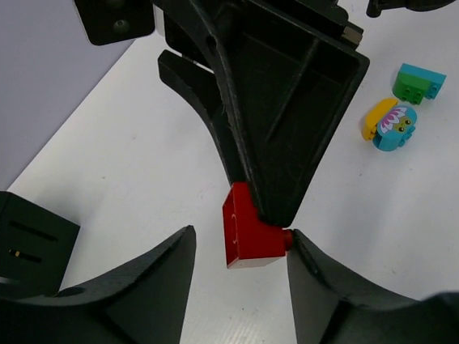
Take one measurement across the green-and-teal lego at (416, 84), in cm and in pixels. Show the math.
Physical size ≈ 6.3 cm
Endpoints: (396, 78), (438, 92)
Apparent size = √((438 - 396)² + (92 - 78)²) = 44 px
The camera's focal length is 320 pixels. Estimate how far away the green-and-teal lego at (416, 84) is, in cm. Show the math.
Depth = focal length · physical size / apparent size = 320 · 6.3 / 44 = 45.8 cm
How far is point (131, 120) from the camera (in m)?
0.544
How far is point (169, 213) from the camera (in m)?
0.462
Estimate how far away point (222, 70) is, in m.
0.131
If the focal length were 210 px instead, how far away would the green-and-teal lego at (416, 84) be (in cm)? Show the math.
Depth = focal length · physical size / apparent size = 210 · 6.3 / 44 = 30.1 cm
